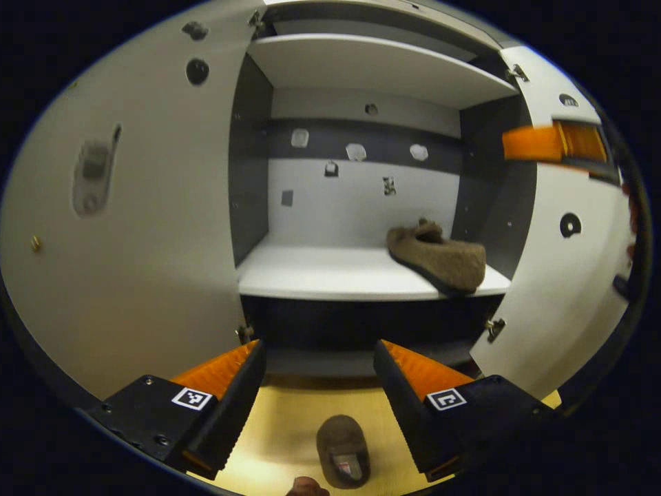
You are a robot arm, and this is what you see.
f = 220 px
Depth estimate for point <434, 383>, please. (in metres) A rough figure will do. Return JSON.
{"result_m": 0.08}
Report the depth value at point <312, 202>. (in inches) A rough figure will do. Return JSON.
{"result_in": 21}
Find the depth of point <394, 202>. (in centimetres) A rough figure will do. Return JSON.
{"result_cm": 53}
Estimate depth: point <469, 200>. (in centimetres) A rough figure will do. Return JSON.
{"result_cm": 44}
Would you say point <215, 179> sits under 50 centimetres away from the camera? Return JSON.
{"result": true}
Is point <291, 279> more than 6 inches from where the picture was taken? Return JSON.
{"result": true}
